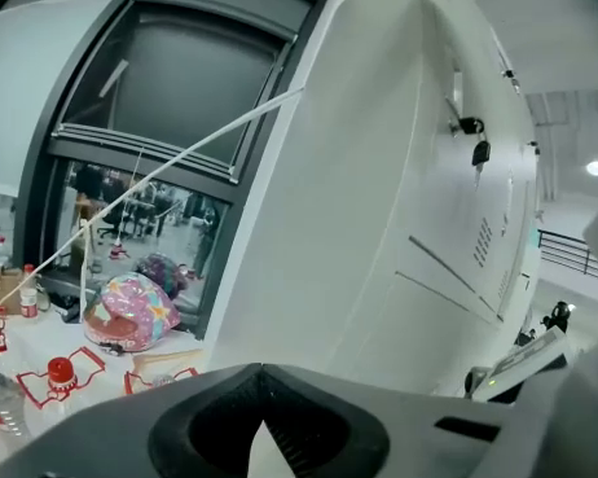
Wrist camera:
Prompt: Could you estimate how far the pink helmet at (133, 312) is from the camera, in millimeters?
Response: About 453 mm

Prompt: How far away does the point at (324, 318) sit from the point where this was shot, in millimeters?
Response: About 175 mm

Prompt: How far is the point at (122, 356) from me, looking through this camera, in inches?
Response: About 16.2 in

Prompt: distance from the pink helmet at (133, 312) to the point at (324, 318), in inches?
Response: About 24.8 in

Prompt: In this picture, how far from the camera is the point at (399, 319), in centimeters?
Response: About 17.3 cm

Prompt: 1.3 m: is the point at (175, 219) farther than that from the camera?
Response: No

